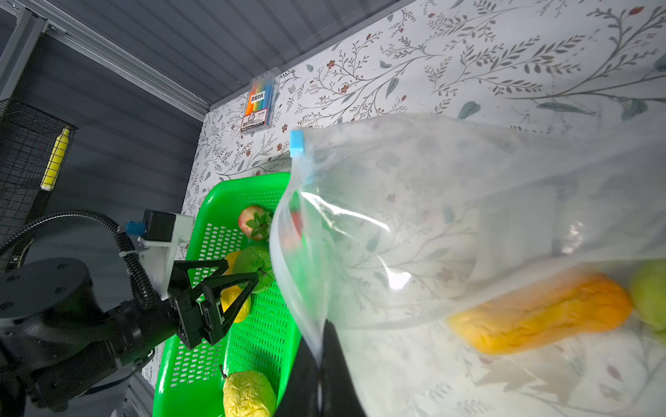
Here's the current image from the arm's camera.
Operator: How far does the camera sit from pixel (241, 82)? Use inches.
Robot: 26.4 inches
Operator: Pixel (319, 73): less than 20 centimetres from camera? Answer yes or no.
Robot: no
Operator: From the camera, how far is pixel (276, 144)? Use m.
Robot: 0.493 metres
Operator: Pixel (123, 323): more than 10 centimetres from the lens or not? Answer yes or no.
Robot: yes
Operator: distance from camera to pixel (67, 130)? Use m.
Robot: 0.449 metres
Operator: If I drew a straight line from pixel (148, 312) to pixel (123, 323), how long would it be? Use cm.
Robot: 2.2 centimetres
